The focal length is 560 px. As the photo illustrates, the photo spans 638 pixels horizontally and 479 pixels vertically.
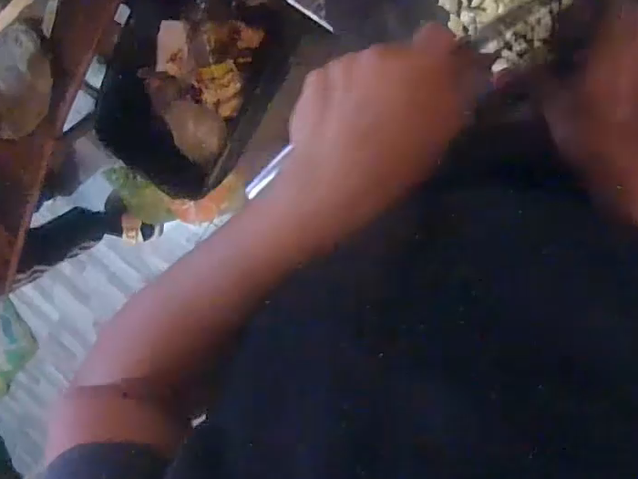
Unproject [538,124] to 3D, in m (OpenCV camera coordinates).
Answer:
(0.151, -0.082, 0.363)

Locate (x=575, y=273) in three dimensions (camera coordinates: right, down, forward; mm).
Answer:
(147, 18, 298)

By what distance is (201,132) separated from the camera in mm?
1017

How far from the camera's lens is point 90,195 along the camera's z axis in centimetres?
159.2

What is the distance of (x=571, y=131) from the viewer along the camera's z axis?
0.36m

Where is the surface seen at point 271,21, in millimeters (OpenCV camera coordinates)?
(-92, -406, 990)

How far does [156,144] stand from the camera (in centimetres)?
105.3

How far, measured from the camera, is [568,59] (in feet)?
1.21

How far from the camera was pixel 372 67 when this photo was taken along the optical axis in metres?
0.28

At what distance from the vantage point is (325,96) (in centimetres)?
29.1

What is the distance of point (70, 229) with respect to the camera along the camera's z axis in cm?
163.7

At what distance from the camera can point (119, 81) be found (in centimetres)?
105.7
